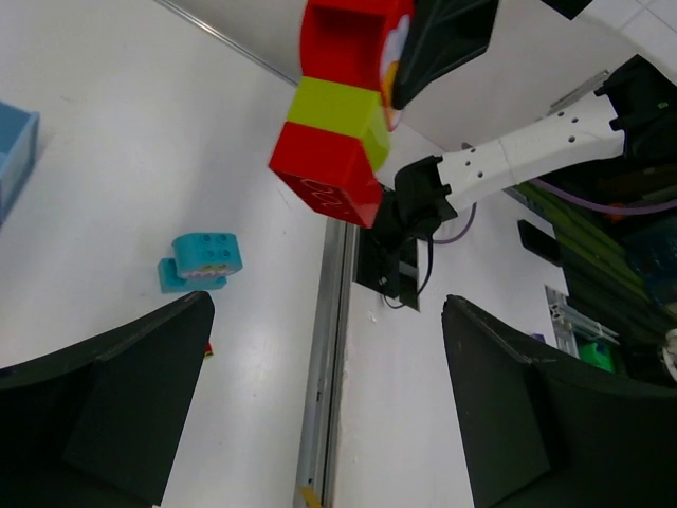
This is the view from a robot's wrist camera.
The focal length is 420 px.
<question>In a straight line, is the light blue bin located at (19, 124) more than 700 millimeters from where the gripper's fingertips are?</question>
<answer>nope</answer>
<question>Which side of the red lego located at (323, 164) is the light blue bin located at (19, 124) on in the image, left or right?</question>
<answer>left</answer>
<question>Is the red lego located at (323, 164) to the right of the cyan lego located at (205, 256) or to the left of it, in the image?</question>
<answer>right</answer>
